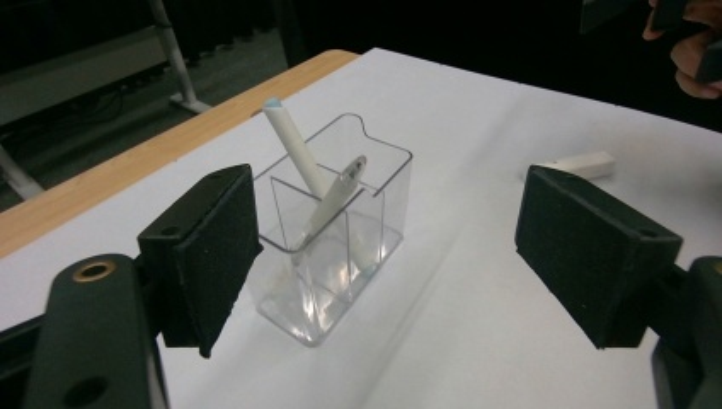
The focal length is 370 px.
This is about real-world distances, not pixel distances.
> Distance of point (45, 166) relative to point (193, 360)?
1.761 m
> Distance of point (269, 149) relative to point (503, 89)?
0.339 m
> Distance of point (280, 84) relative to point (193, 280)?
0.561 m
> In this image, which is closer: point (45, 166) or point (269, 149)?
point (269, 149)
